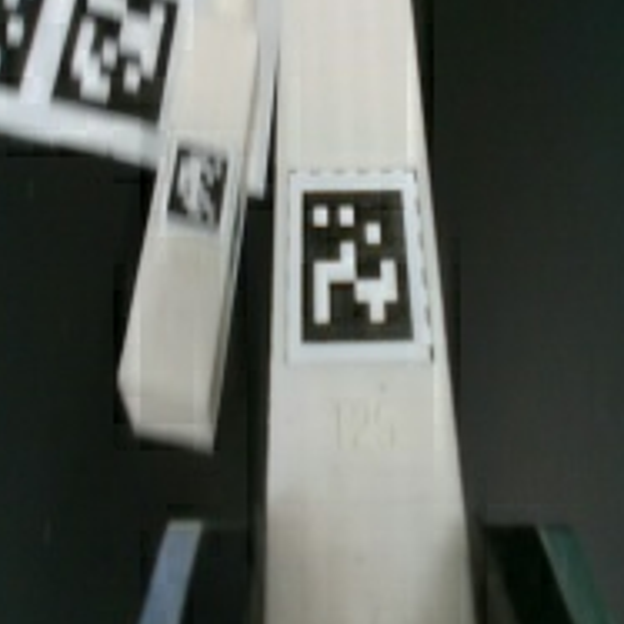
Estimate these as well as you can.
> Estimate the distance that separates the point at (91,25) and the point at (78,322). [mm]
89
> Is the point at (91,25) farther from the camera than the point at (542,11), or is it the other way around?
point at (542,11)
> Determine the distance from the point at (11,171) to the point at (585,268). [mm]
264
